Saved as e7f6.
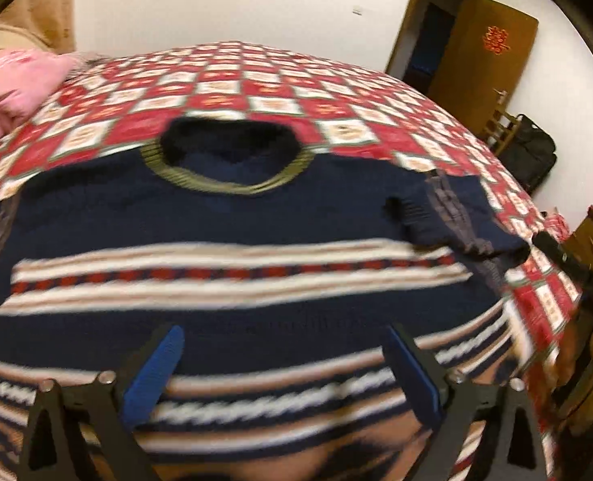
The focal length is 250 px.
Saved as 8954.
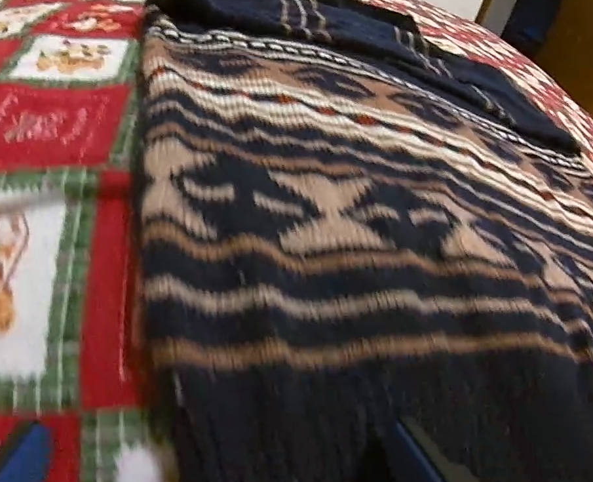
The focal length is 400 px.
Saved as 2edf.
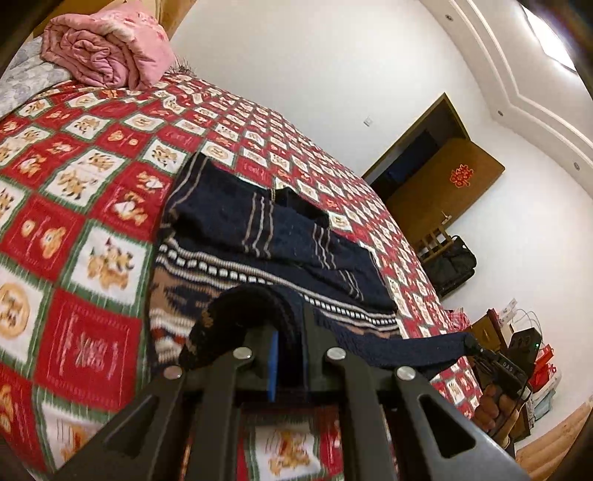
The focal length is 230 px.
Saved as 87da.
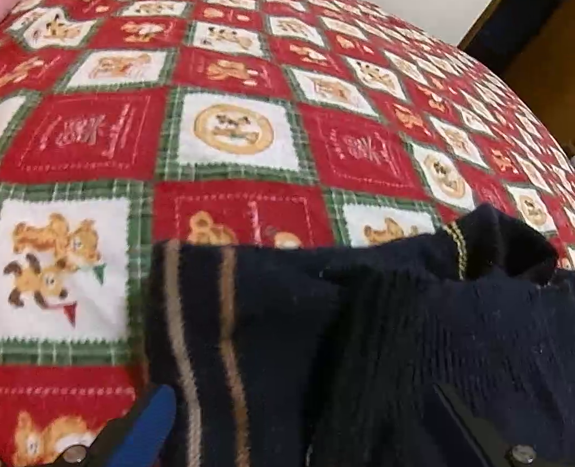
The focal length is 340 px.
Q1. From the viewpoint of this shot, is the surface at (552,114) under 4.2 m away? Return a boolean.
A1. True

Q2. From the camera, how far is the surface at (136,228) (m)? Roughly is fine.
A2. 0.16

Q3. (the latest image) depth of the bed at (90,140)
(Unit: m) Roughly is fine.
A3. 0.18

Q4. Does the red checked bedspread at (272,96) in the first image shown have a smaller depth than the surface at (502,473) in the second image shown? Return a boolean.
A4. False

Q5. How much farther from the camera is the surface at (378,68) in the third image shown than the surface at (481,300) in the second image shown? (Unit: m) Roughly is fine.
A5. 1.35

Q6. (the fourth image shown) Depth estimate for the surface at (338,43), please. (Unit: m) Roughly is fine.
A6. 0.45

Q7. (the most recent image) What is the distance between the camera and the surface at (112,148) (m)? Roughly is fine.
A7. 0.19

